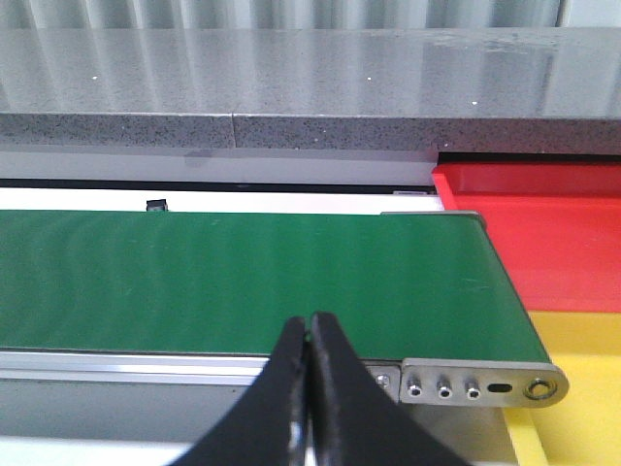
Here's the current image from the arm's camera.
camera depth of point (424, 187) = 554 mm.
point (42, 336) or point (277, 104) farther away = Point (277, 104).
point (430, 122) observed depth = 494 mm.
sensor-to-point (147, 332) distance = 265 mm.
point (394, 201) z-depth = 538 mm.
